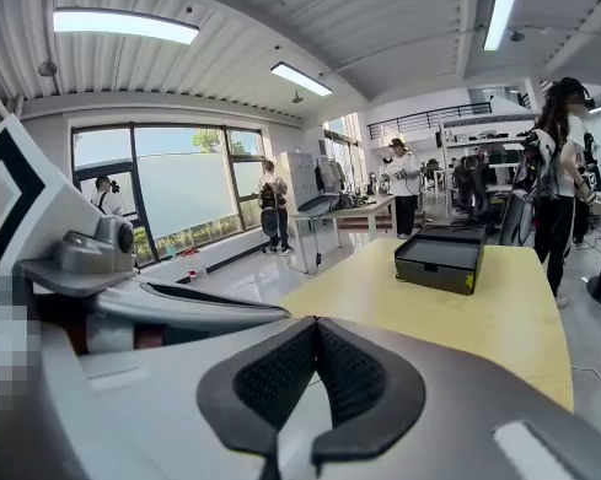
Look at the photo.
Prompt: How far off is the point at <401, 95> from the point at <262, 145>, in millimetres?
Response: 6237 mm

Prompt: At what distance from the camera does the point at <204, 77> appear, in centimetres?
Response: 393.0 cm

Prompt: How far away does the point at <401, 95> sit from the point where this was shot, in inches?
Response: 212.9 in

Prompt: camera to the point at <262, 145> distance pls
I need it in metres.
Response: 7.809 m

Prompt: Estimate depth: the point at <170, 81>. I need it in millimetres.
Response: 3596 mm

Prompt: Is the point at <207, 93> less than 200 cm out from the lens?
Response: Nope

